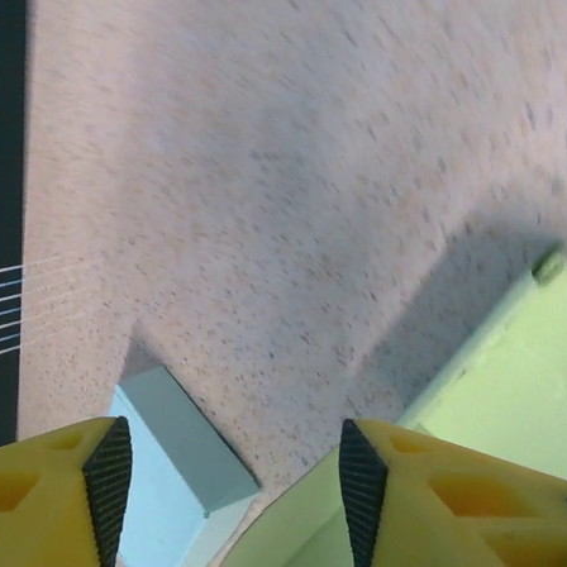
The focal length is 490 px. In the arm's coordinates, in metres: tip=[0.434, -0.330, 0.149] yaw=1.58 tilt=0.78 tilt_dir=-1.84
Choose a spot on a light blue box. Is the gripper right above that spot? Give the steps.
Light blue box: pixel (193, 491)
Where the gripper would land: (486, 281)
Gap right in the picture: about -0.127 m
Gap up in the picture: about -0.149 m
Picture right, in the arm's axes = (cos(yaw), sin(yaw)) = (cos(1.58), sin(1.58)) = (-0.009, 1.000)
Picture up, in the arm's axes = (-sin(yaw), cos(yaw)) = (-1.000, -0.009)
Move = gap right * picture right + gap up * picture up = -0.127 * (-0.009, 1.000) + (-0.149) * (-1.000, -0.009) = (0.150, -0.126) m
Goal = tip + move = (0.434, -0.330) + (0.150, -0.126) = (0.584, -0.456) m
Distance to move = sqrt(0.150^2 + (-0.126)^2) = 0.196 m
Lined up (within 0.02 m)? 0.196 >= 0.02, so no
